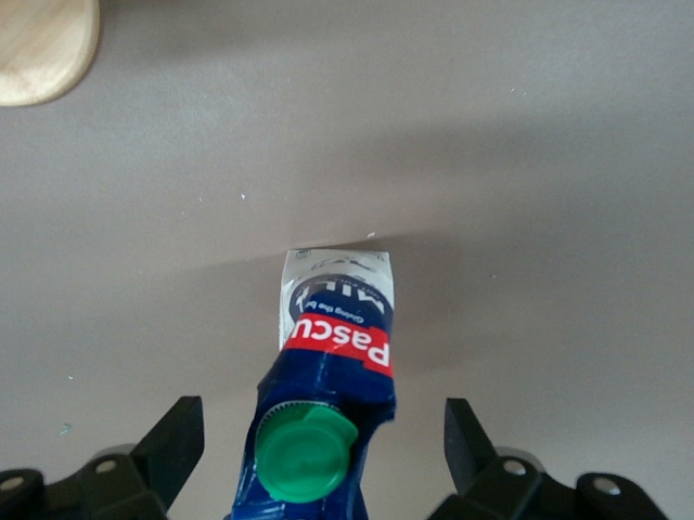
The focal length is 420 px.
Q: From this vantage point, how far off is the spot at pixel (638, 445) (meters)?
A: 0.379 m
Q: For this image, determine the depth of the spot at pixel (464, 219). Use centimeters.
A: 30.7 cm
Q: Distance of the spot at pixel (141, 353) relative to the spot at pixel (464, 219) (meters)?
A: 0.271 m
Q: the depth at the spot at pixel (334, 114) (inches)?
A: 11.1 in
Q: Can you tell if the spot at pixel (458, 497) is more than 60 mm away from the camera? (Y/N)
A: Y
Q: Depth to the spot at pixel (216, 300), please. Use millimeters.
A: 320 mm
